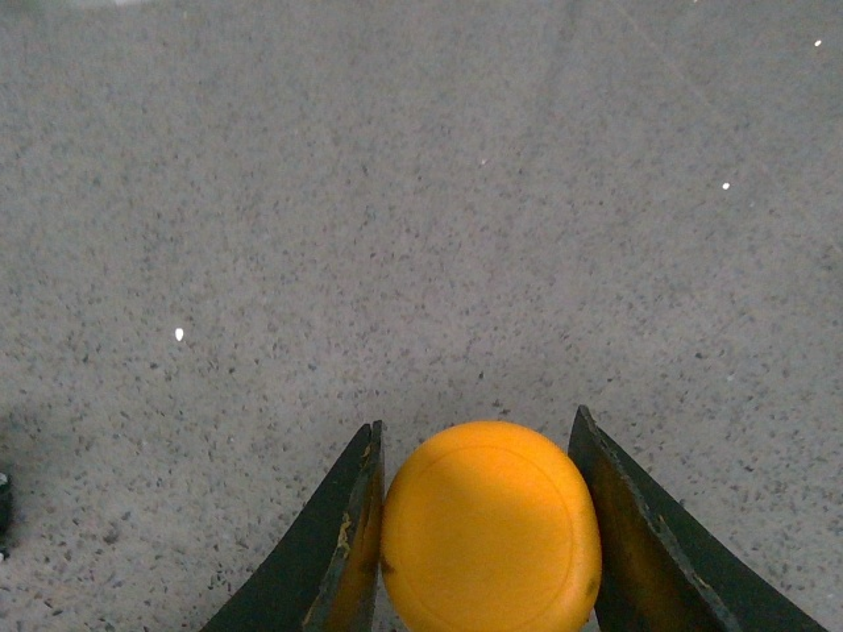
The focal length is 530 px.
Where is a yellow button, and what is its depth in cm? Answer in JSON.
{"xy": [490, 539], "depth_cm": 7.8}
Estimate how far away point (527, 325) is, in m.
0.231
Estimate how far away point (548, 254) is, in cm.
25.5
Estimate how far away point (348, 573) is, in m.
0.065
